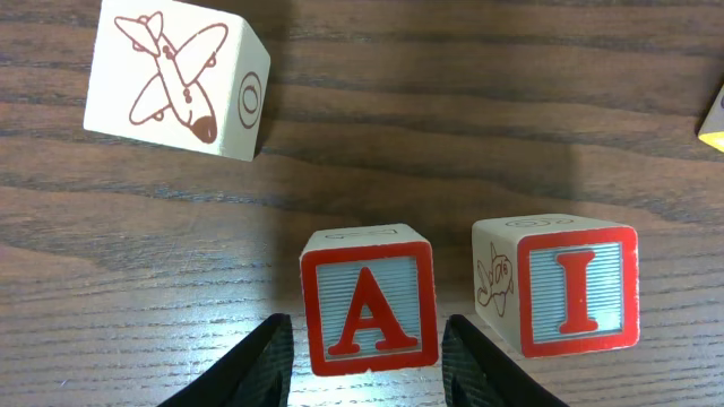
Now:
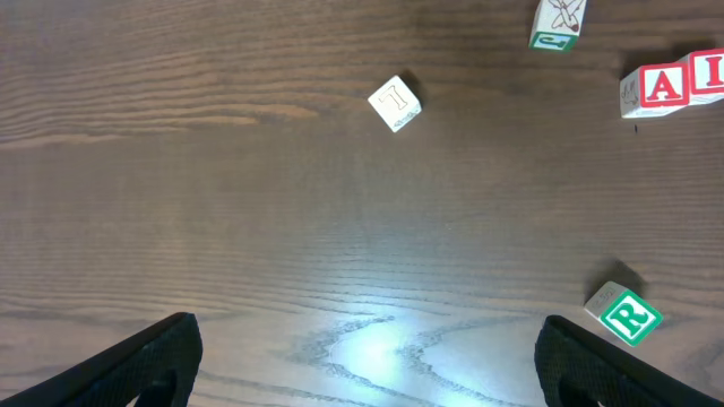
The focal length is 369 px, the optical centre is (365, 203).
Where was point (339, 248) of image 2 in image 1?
out of view
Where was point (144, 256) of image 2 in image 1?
out of view
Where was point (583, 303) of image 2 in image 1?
out of view
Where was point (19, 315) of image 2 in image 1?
out of view
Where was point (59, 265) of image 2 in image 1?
out of view
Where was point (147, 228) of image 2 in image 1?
out of view
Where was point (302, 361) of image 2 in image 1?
out of view
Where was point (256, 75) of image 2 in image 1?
out of view
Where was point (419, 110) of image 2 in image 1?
out of view
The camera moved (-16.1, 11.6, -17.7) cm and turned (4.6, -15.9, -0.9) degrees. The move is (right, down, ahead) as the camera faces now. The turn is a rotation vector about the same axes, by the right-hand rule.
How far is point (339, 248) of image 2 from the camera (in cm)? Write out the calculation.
In image 1: out of view, so can't triangulate
Depth by eye ≈ 32.8 cm
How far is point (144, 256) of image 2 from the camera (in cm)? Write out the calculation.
In image 1: out of view, so can't triangulate
Depth by eye ≈ 37.1 cm
